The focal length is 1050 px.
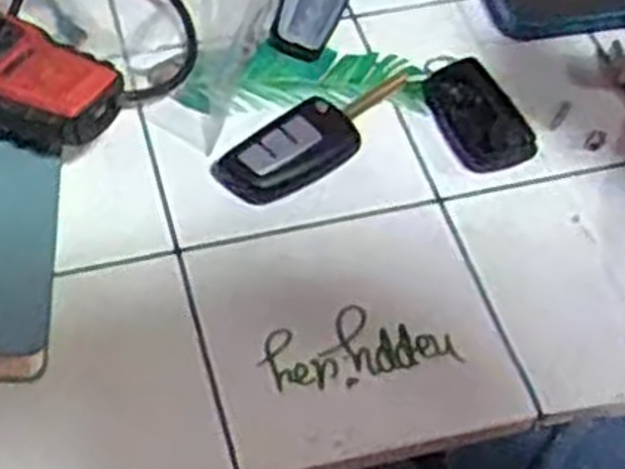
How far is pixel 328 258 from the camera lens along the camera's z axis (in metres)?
0.461

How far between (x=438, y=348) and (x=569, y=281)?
6.8cm

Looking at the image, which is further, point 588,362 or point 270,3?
point 270,3

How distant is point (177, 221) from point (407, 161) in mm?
111

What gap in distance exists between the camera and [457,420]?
428 mm

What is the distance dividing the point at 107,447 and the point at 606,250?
228 millimetres

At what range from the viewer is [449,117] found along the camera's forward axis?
0.504 metres

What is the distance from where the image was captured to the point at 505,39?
21.28 inches

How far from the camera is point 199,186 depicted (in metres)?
0.475

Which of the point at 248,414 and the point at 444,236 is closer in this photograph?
the point at 248,414

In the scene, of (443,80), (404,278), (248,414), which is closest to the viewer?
(248,414)

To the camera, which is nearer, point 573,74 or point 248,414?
point 248,414

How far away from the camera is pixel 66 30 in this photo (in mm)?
513

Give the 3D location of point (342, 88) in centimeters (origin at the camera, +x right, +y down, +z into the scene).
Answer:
(1.4, -7.2, 51.8)

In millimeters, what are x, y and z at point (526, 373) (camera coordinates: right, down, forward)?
(84, 54, 440)

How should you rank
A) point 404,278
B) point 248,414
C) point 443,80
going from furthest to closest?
1. point 443,80
2. point 404,278
3. point 248,414

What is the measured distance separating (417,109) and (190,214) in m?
0.124

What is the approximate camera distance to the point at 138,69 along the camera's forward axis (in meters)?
0.511

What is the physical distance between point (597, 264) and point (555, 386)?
6.3 cm

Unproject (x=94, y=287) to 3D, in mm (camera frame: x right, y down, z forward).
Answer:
(-92, 23, 441)

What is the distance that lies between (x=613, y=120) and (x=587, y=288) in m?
0.090

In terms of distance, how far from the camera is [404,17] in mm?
550

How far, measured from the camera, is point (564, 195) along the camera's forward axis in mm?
491
